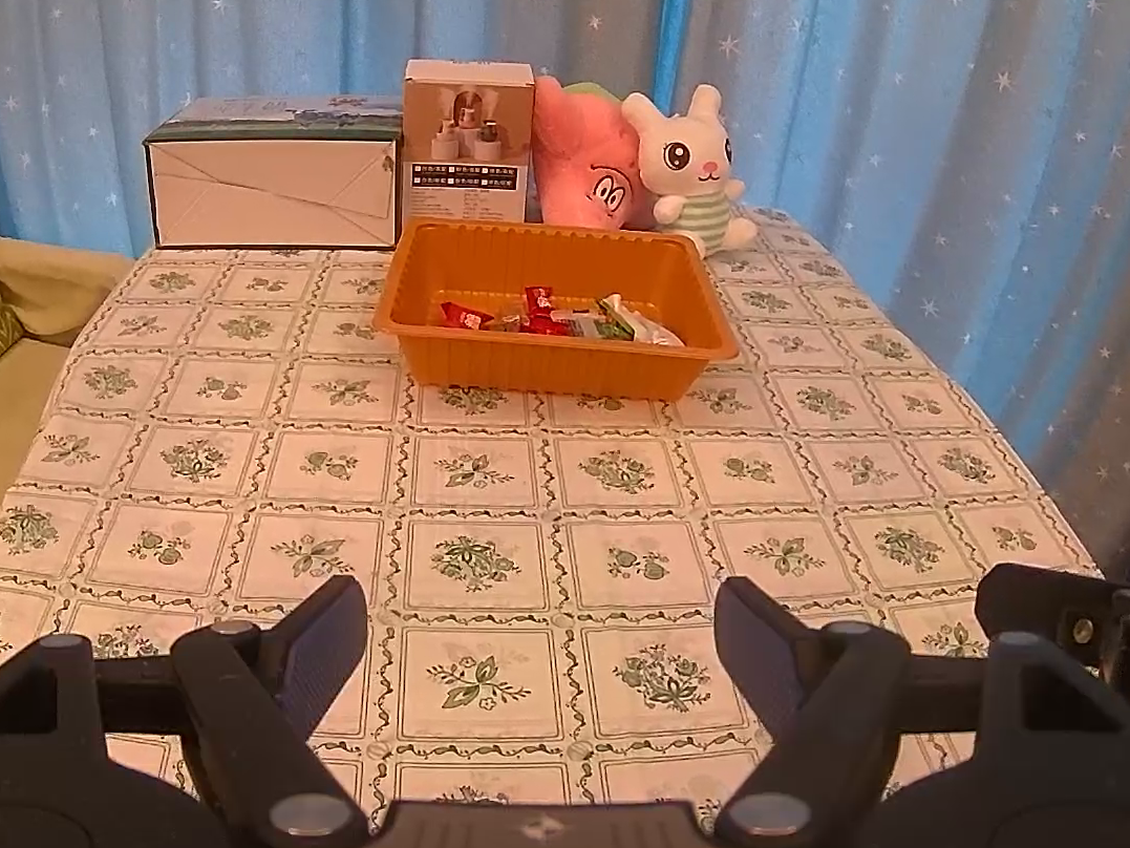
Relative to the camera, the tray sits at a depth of 74.0 cm.
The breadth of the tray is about 27.4 cm.
